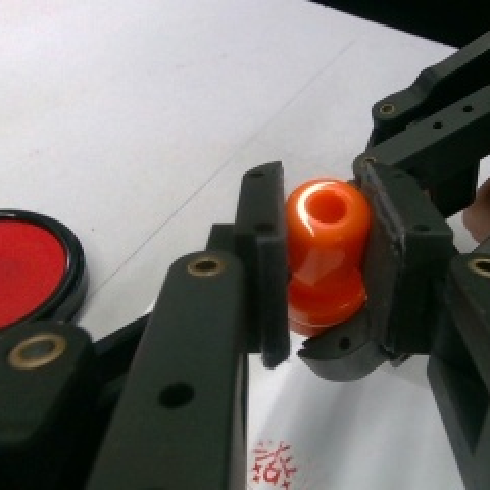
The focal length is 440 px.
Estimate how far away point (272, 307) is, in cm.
8.3
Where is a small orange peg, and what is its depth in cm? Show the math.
Position in the image: (325, 205)
Edge pixels: (327, 180), (327, 325)
Apparent size = 325 - 180 = 145 px
Real size ≈ 3.4 cm
Distance = focal length * real size / apparent size = 440 * 3.4 / 145 = 10.3 cm
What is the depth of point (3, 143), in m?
0.235
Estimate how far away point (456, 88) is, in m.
0.140
